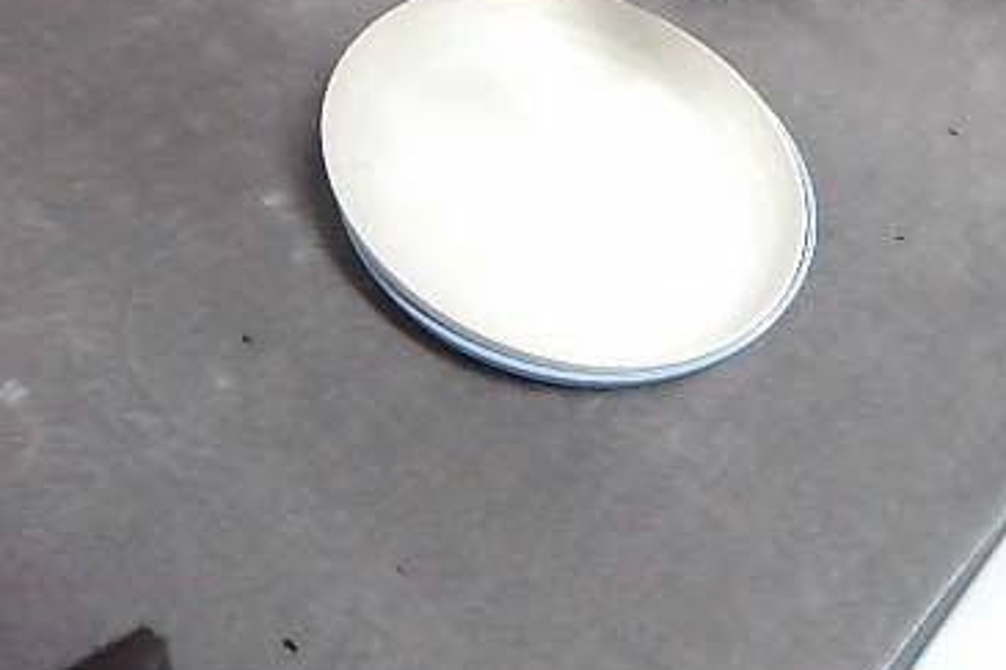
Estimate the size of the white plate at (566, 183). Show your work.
True size ≈ 20.7 cm
Edge pixels: (323, 104), (807, 265)
Size in the image = sqrt((807 - 323)^2 + (265 - 104)^2) = 510 px
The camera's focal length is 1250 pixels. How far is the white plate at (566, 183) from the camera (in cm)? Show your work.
Depth = focal length * true size / size in the image = 1250 * 20.7 / 510 = 50.7 cm
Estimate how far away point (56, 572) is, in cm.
40.9
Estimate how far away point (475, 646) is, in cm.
42.2
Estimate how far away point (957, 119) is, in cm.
62.2
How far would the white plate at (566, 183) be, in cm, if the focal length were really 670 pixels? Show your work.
Depth = focal length * true size / size in the image = 670 * 20.7 / 510 = 27.2 cm
